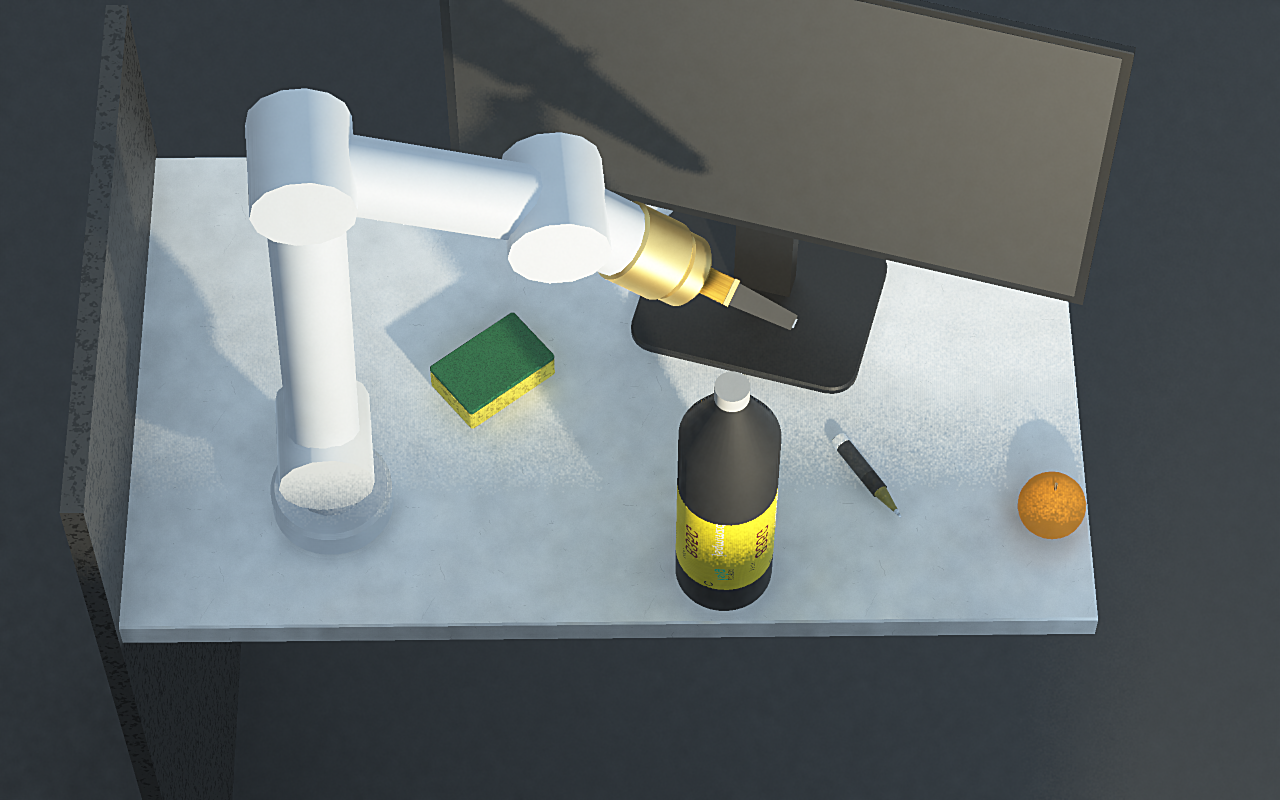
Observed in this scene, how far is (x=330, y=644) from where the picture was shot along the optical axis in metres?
4.025

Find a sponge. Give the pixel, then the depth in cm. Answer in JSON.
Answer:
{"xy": [492, 370], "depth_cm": 314.0}

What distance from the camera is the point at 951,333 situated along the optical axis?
3201mm

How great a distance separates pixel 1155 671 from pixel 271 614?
1359 millimetres

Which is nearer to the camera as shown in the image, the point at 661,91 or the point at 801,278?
the point at 661,91

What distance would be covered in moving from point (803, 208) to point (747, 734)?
1062mm

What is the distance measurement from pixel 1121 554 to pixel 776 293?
1.032 meters

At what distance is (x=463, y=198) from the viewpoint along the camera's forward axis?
268.7 cm

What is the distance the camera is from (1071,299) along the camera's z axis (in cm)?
306.9

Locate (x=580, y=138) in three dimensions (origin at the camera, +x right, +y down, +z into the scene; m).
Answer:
(-0.049, -0.214, 2.756)

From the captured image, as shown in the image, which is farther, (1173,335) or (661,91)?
(1173,335)

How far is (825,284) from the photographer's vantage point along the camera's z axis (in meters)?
3.218

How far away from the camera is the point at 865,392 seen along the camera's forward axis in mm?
3166

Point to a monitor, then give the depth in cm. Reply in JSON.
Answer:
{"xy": [809, 149], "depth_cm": 298.7}

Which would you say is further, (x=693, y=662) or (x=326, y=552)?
(x=693, y=662)

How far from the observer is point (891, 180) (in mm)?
2992

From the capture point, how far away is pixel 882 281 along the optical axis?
3221 mm

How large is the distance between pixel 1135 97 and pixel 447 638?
1740 millimetres

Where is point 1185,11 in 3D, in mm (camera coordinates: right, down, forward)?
(733, -522, 4533)
